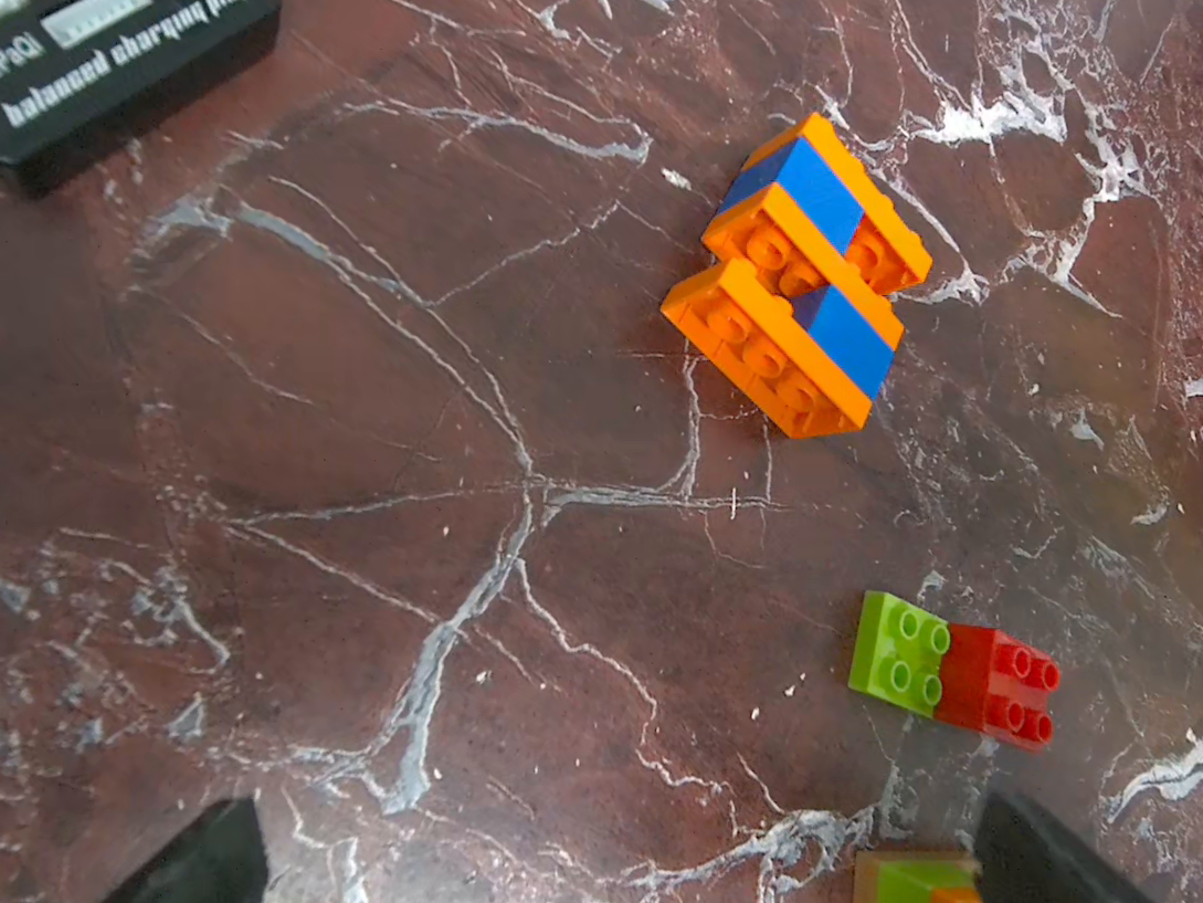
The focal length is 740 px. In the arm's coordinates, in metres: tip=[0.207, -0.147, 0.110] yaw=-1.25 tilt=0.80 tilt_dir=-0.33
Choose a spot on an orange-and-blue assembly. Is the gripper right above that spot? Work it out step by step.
Orange-and-blue assembly: at (805, 275)
Going straight down, the gripper lands at: (398, 682)
Offset right in the image ≈ 0.116 m
Offset up in the image ≈ 0.107 m
Image right, in the arm's axes = (cos(yaw), sin(yaw)) = (cos(-1.25), sin(-1.25)) = (0.315, -0.949)
Image up, in the arm's axes = (-sin(yaw), cos(yaw)) = (0.949, 0.315)
Move = offset right * image right + offset up * image up = 0.116 * (0.315, -0.949) + 0.107 * (0.949, 0.315) = (0.138, -0.076) m
New position = tip + move = (0.207, -0.147) + (0.138, -0.076) = (0.345, -0.223) m
Distance to move = sqrt(0.138^2 + (-0.076)^2) = 0.158 m
Lined up (within 0.02 m)? 0.158 >= 0.02, so no
